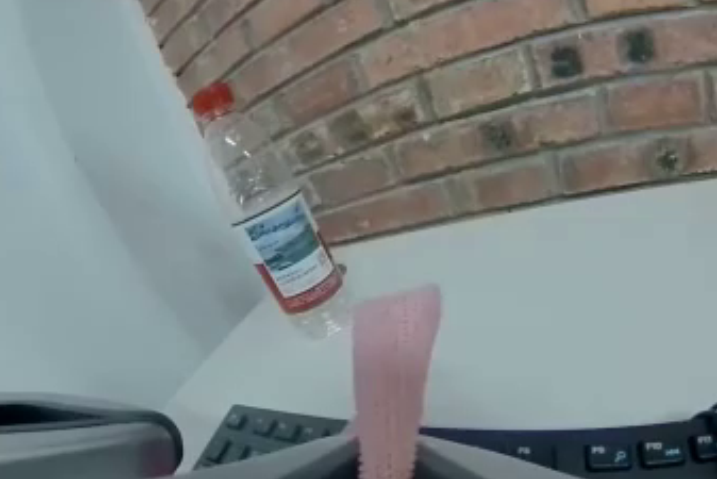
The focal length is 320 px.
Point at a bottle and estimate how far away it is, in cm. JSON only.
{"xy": [256, 184], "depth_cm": 22.6}
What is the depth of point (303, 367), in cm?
26.8
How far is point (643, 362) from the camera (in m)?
0.146
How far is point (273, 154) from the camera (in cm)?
23.2
